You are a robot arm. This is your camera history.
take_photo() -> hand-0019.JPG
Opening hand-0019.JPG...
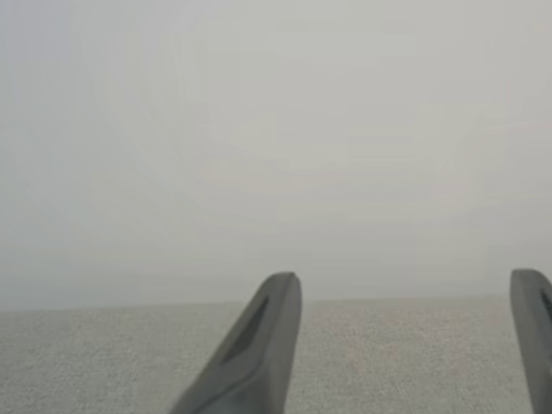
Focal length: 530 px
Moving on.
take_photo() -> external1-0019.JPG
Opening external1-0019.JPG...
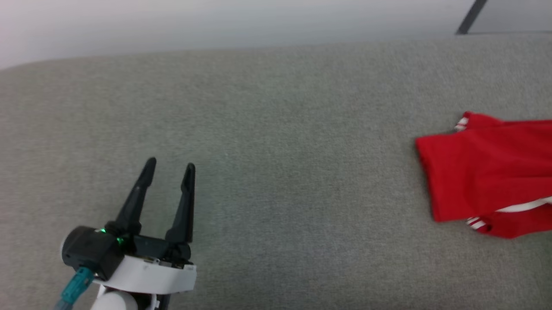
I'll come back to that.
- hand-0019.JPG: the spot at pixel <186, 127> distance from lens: 537 millimeters.
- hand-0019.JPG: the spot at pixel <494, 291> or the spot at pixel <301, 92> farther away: The spot at pixel <494, 291>.
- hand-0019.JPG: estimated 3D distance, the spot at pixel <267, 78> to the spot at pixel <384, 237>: 213 millimeters.
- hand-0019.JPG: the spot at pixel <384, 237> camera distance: 592 millimeters.
